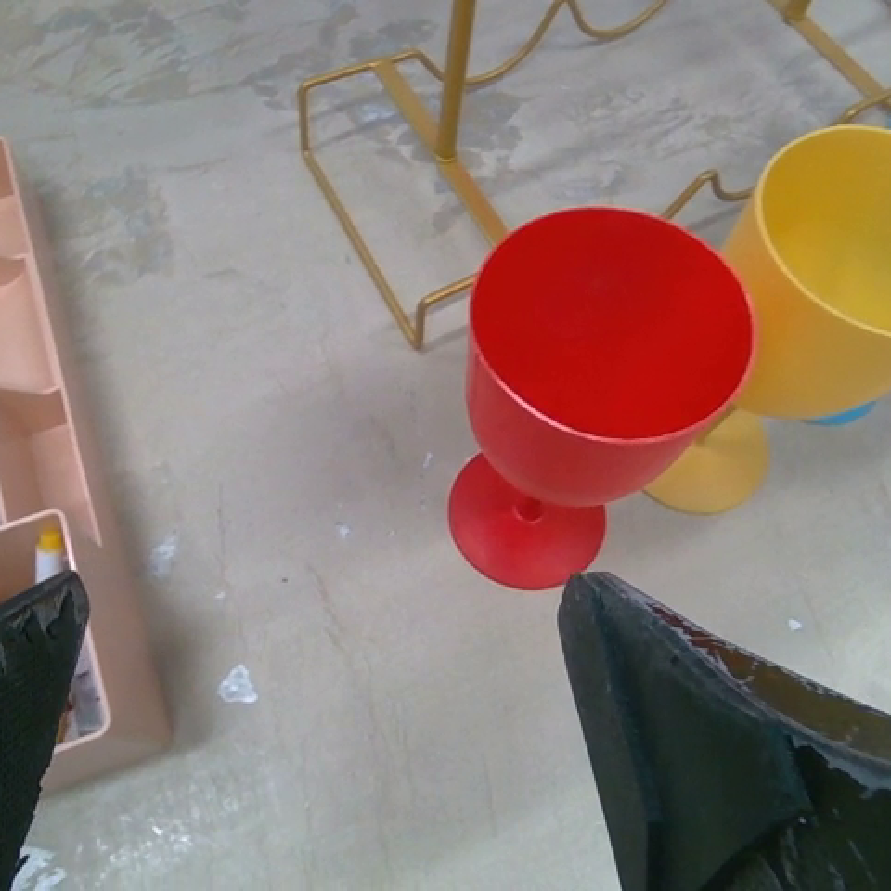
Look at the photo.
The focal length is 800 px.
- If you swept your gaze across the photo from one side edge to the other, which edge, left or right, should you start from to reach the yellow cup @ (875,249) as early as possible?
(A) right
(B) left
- A
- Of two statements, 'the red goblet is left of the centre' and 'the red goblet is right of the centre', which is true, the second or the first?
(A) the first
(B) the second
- B
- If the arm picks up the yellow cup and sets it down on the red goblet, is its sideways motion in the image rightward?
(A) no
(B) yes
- A
